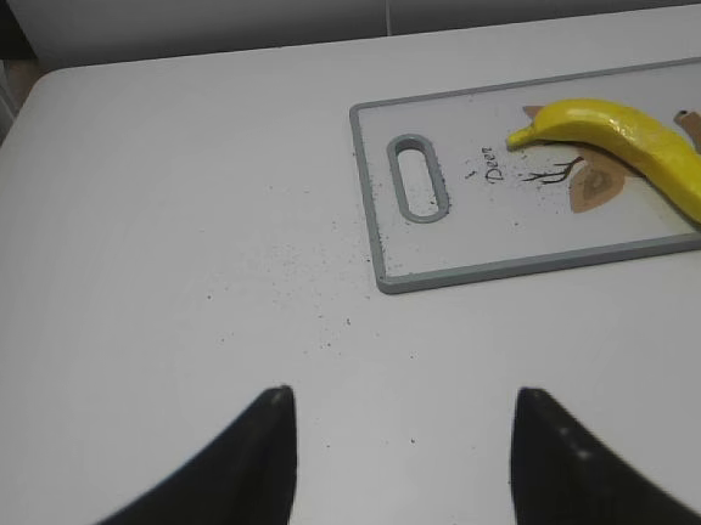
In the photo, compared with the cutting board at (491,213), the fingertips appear lower.
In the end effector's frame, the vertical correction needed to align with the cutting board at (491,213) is 2in down.
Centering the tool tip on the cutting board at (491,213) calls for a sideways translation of 3in right.
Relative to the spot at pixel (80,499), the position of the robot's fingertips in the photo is higher.
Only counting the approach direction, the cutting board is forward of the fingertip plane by 14in.
